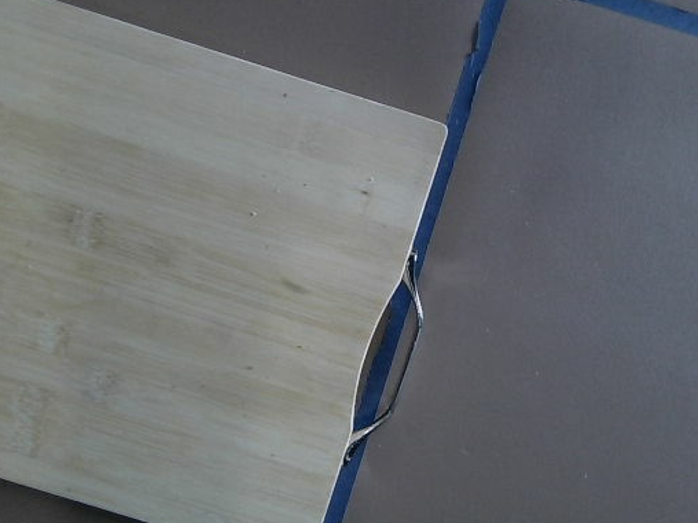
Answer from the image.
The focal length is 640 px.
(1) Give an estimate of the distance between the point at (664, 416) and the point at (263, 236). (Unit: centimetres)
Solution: 23.4
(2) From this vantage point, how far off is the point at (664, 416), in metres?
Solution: 0.343
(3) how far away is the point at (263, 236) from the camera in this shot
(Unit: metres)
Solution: 0.324
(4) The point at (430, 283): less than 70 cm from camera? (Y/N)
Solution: Y
